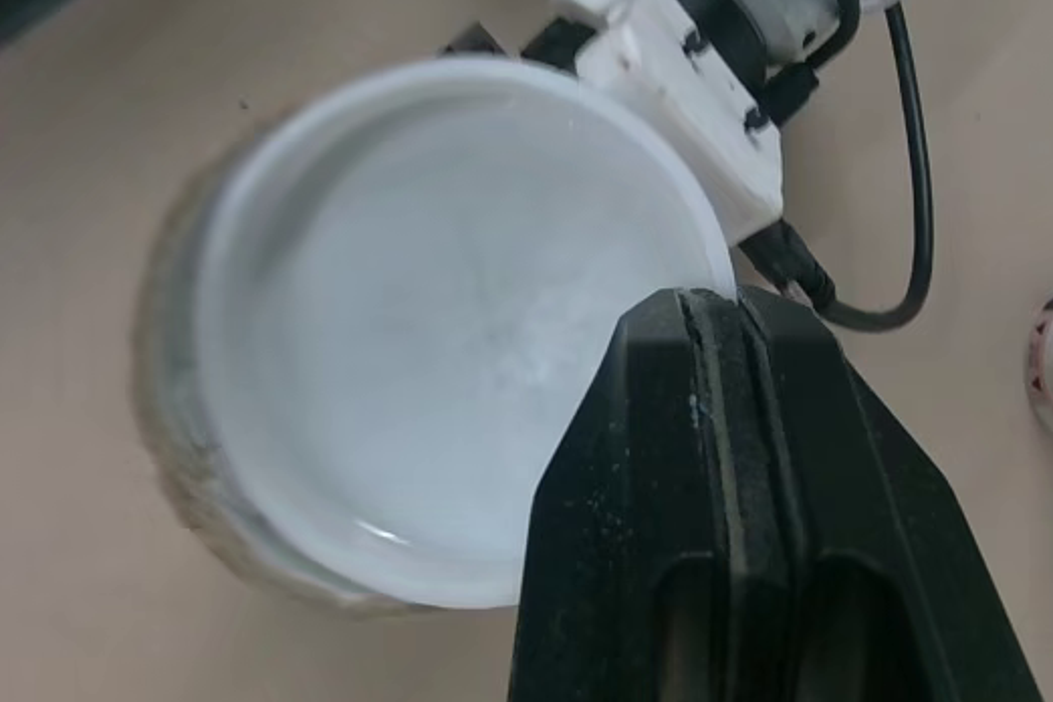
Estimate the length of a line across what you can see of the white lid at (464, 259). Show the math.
Actual span ≈ 6.2 cm
Edges: (276, 525), (586, 87)
Span in pixels = sqrt((586 - 276)^2 + (525 - 87)^2) = 537 px
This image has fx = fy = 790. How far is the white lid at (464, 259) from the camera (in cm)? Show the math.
Distance from the camera = focal length * actual span / span in pixels = 790 * 6.2 / 537 = 9.1 cm
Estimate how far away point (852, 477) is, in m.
0.061
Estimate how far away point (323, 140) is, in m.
0.091
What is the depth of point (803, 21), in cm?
20.4
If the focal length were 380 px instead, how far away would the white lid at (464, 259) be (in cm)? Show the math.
Distance from the camera = focal length * actual span / span in pixels = 380 * 6.2 / 537 = 4.4 cm
